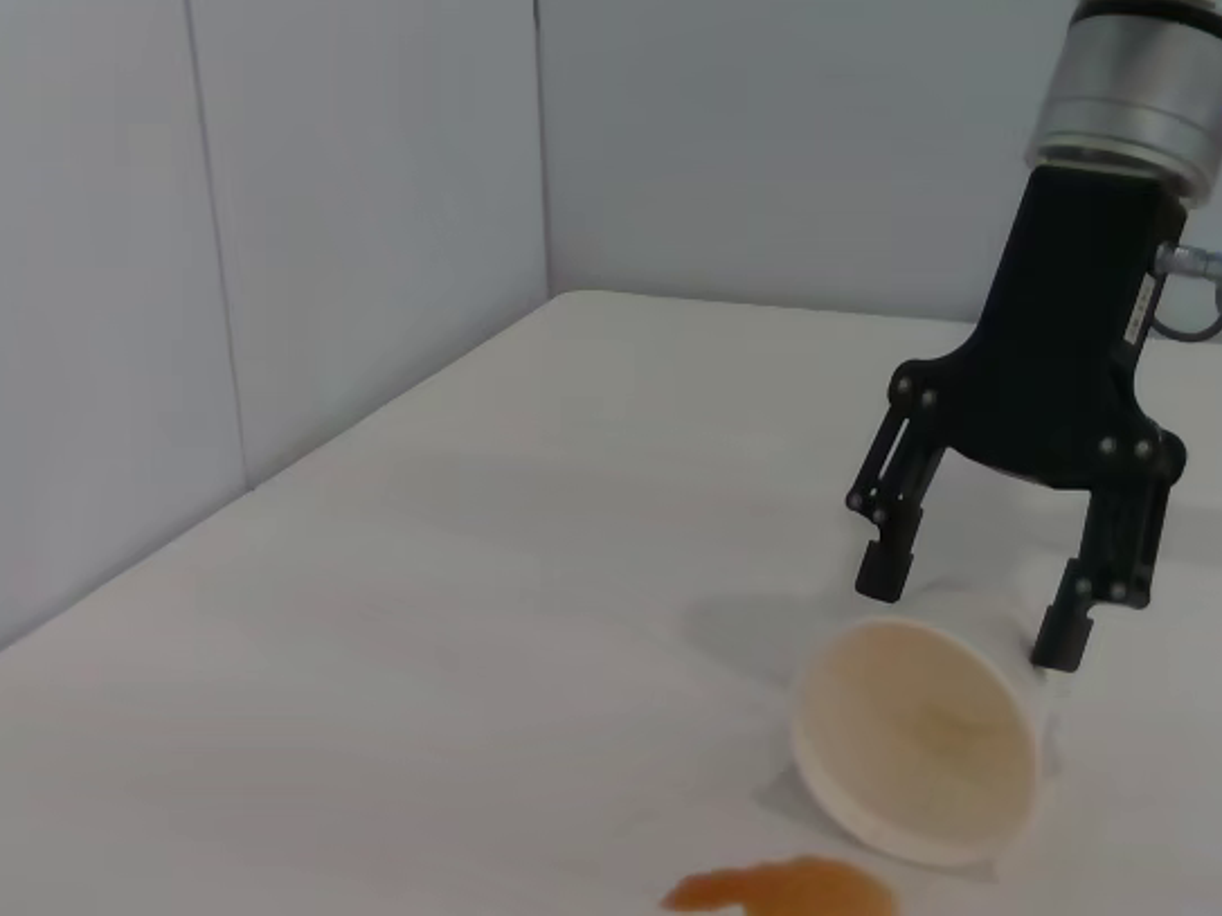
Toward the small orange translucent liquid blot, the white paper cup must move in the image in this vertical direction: down.
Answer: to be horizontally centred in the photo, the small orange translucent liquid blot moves left.
